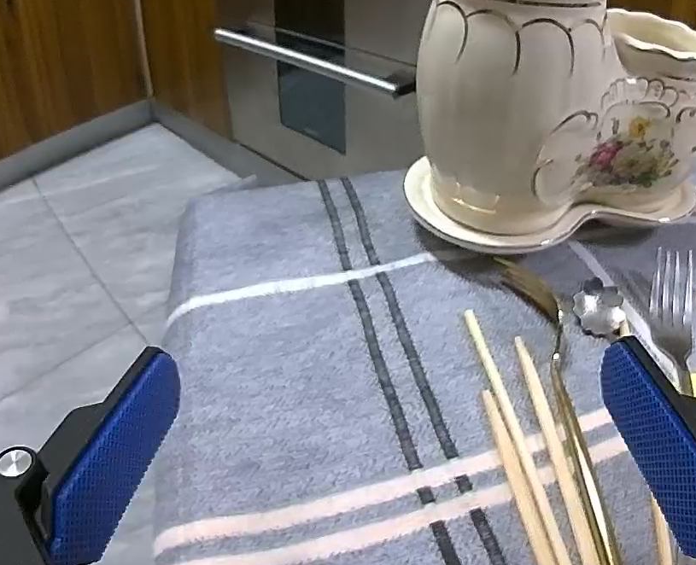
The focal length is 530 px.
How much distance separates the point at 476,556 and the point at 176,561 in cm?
10.2

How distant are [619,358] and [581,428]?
0.344 feet

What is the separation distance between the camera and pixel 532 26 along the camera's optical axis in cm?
18.0

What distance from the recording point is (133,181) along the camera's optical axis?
1.286 m

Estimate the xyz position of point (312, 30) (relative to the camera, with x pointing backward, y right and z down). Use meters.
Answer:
(-0.820, -0.065, -0.424)

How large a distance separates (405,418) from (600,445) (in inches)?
3.13

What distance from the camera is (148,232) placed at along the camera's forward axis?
112.7 cm

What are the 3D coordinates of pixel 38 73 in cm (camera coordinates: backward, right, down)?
(-115.9, -84.8, -51.9)

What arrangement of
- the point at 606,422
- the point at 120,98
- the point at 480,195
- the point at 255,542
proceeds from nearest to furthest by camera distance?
the point at 255,542 < the point at 606,422 < the point at 480,195 < the point at 120,98

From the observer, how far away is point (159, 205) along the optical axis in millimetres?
1203

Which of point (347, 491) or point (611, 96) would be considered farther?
point (611, 96)

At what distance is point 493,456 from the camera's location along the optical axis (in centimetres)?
18.9

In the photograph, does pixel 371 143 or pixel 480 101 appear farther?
pixel 371 143

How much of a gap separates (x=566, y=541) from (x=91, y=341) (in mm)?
908

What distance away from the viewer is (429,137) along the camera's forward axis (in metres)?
0.244

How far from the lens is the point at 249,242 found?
285 millimetres

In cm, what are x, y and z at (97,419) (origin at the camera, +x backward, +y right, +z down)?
(-8.7, -4.6, 2.6)

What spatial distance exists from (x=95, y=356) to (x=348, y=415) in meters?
0.800

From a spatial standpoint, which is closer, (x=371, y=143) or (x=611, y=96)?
(x=611, y=96)

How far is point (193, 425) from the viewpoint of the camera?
0.201m

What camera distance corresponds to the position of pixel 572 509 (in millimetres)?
166

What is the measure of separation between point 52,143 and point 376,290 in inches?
55.31

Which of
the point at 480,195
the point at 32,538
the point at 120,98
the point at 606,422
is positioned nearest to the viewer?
the point at 32,538
